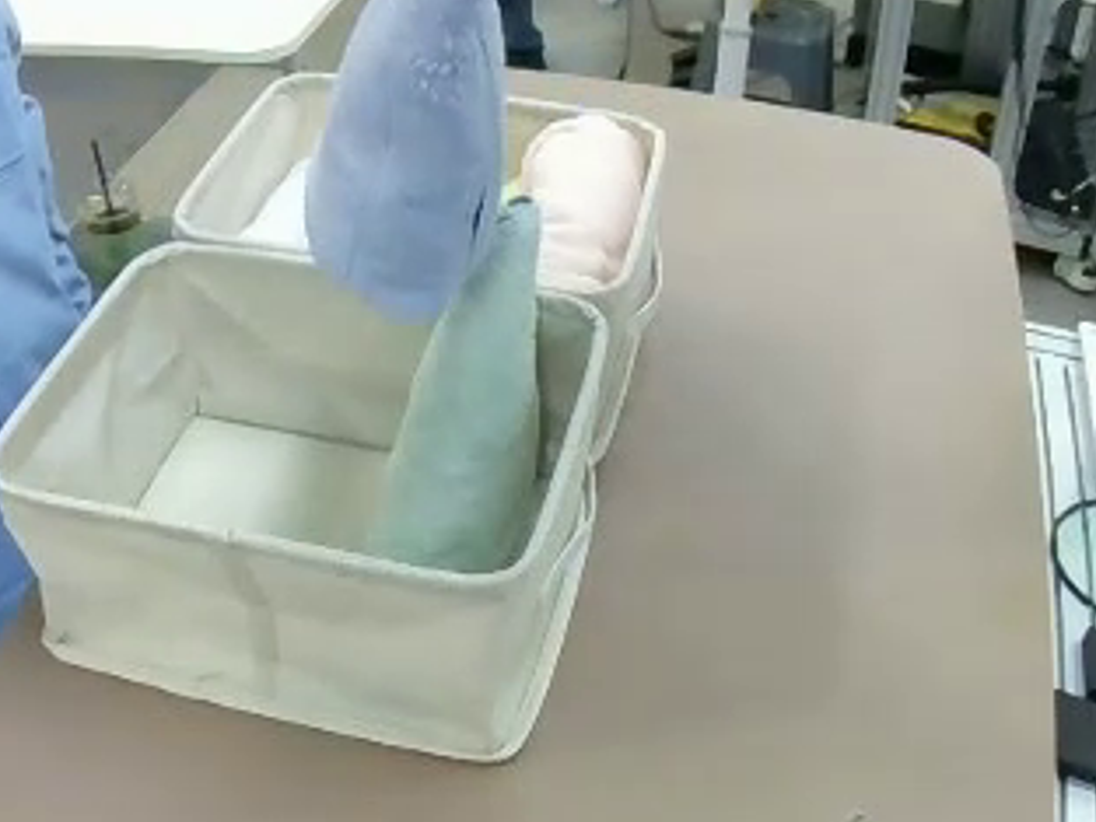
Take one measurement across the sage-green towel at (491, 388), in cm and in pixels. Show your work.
Actual span ≈ 6.3 cm
Edges: (418, 371), (537, 399)
Span in pixels = sqrt((537 - 418)^2 + (399 - 371)^2) = 122 px
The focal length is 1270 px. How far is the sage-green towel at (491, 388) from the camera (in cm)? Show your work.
Depth = focal length * actual span / span in pixels = 1270 * 6.3 / 122 = 65.6 cm
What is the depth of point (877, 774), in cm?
62.4
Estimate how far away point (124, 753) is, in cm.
65.4
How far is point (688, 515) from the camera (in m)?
0.76
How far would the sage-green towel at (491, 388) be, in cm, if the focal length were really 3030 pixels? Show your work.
Depth = focal length * actual span / span in pixels = 3030 * 6.3 / 122 = 156.5 cm
